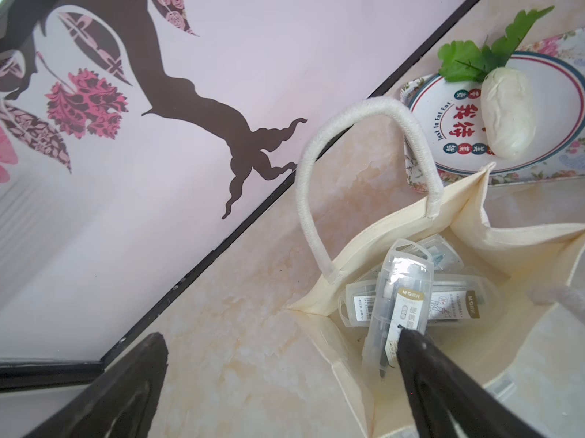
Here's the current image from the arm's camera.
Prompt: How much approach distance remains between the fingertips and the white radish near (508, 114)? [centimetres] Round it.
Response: Still 26cm.

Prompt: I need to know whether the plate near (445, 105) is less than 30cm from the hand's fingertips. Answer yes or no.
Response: No.

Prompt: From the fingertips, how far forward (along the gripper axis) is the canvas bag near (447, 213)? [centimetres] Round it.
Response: Roughly 16cm ahead of the tips.

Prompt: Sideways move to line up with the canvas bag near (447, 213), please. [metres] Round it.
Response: 0.17m right, roughly.

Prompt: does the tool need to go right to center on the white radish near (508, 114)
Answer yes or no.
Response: Yes.

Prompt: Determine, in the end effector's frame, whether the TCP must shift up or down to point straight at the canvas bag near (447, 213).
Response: Move down.

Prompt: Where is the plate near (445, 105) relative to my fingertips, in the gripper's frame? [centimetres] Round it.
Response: Move 27cm right, 5cm up and 36cm forward.

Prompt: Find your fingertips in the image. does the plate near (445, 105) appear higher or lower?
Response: In the image, the plate near (445, 105) appears higher than the fingertips.

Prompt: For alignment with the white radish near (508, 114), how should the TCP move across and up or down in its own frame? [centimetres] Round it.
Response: It's 28cm right and 5cm up.

